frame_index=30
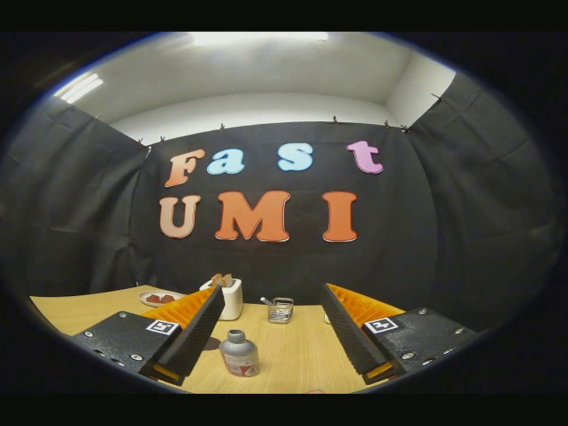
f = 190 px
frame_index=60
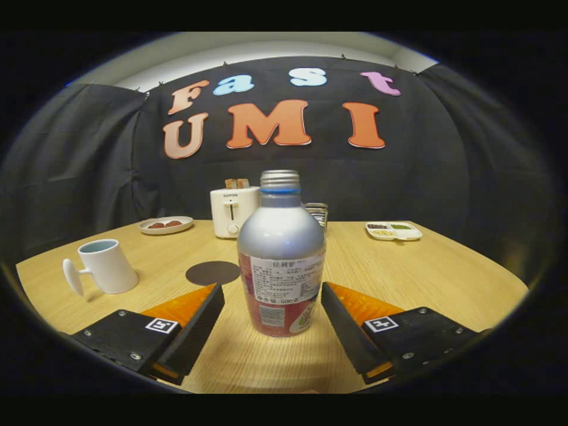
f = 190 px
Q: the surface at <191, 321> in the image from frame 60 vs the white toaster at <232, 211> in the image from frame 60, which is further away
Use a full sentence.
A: Between the white toaster at <232, 211> in the image from frame 60 and the surface at <191, 321> in the image from frame 60, the one that lies farther from the camera is the white toaster at <232, 211> in the image from frame 60.
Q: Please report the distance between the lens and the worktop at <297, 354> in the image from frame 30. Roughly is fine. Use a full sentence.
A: The distance from the camera to the worktop at <297, 354> in the image from frame 30 is 16 inches.
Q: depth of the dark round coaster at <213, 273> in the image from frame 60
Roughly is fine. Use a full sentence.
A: The distance between the lens and the dark round coaster at <213, 273> in the image from frame 60 is 13 inches.
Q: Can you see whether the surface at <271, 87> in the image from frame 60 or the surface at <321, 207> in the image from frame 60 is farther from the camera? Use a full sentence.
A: Out of the surface at <271, 87> in the image from frame 60 and the surface at <321, 207> in the image from frame 60, the one further from the camera is the surface at <271, 87> in the image from frame 60.
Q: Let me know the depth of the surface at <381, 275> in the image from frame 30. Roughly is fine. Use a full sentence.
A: Along the camera's viewing axis, the surface at <381, 275> in the image from frame 30 is 36 inches out.
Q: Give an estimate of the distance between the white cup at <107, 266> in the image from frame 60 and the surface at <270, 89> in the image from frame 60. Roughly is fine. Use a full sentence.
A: The distance separating the white cup at <107, 266> in the image from frame 60 and the surface at <270, 89> in the image from frame 60 is roughly 40 inches.
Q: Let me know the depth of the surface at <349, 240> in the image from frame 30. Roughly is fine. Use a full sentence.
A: The range from the camera to the surface at <349, 240> in the image from frame 30 is 38 inches.
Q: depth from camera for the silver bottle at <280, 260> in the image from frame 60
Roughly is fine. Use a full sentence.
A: The distance between the lens and the silver bottle at <280, 260> in the image from frame 60 is 5 inches.
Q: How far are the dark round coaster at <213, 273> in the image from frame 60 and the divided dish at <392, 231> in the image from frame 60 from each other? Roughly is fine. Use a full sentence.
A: The divided dish at <392, 231> in the image from frame 60 lies at a distance from the dark round coaster at <213, 273> in the image from frame 60 of about 21 inches.
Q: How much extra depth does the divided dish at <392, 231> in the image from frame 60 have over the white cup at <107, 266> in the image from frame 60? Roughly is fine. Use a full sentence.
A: The distance from the camera to the divided dish at <392, 231> in the image from frame 60 minus the distance to the white cup at <107, 266> in the image from frame 60 comes out to 14 inches.
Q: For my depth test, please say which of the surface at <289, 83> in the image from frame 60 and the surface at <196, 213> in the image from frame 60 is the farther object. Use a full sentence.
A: Of the surface at <289, 83> in the image from frame 60 and the surface at <196, 213> in the image from frame 60, the more distant from the viewpoint is the surface at <196, 213> in the image from frame 60.
